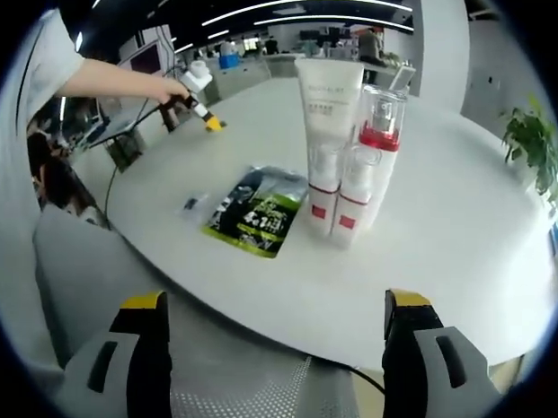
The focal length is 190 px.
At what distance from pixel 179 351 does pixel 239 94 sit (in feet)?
3.192

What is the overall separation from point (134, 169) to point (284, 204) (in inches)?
18.95

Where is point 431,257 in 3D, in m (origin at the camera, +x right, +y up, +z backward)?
(0.200, -0.063, -0.184)

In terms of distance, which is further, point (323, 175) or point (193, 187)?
point (193, 187)

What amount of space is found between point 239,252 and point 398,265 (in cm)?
19.6

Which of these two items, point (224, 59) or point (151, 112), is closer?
point (151, 112)

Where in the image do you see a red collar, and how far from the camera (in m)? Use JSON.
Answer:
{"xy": [379, 139], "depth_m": 0.138}

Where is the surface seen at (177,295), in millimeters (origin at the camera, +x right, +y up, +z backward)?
(-132, -113, -205)

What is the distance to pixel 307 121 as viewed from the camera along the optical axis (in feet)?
0.550

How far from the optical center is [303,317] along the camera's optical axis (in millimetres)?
168

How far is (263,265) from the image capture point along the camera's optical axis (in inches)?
8.39

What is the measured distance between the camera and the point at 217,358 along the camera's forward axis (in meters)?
0.152

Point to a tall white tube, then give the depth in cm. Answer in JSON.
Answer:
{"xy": [330, 95], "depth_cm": 13.9}

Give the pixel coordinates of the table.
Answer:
[439, 247]

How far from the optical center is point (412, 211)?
236 mm

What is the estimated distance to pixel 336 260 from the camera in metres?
0.206

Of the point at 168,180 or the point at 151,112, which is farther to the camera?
the point at 151,112

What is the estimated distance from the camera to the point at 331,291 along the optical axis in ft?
0.602

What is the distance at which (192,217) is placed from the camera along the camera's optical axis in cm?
27.8

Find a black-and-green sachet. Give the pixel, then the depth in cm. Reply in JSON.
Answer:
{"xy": [257, 211], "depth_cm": 26.7}

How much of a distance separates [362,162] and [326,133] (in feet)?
0.163
